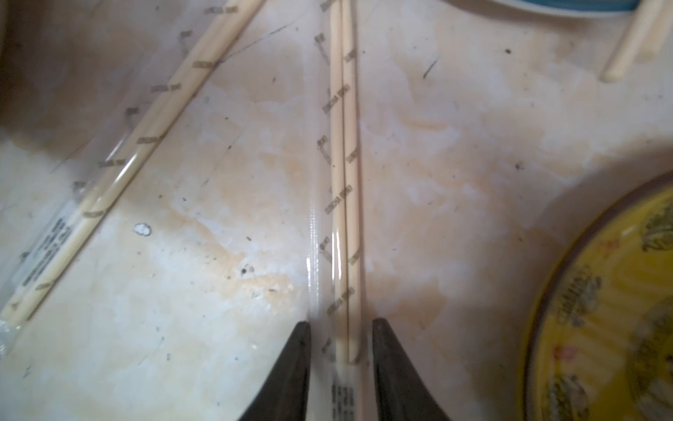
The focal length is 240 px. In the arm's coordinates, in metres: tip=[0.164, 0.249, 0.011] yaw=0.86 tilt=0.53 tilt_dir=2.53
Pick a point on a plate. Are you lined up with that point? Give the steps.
Plate: pixel (597, 372)
Where the gripper would land: (340, 337)
Gap right in the picture ≈ 0.098 m
Gap up in the picture ≈ -0.008 m
Picture right, in the arm's axes = (cos(yaw), sin(yaw)) = (cos(0.86), sin(0.86)) = (0.652, 0.758)
Picture up, in the arm's axes = (-sin(yaw), cos(yaw)) = (-0.758, 0.652)
Move = gap right × picture right + gap up × picture up = 0.098 × (0.652, 0.758) + (-0.008) × (-0.758, 0.652) = (0.070, 0.069) m
Target = tip + move = (0.164, 0.249) + (0.070, 0.069) = (0.234, 0.318) m
Length of the move = √(0.070² + 0.069²) = 0.098 m
Lined up (within 0.02 m)? 0.098 ≥ 0.02, so no
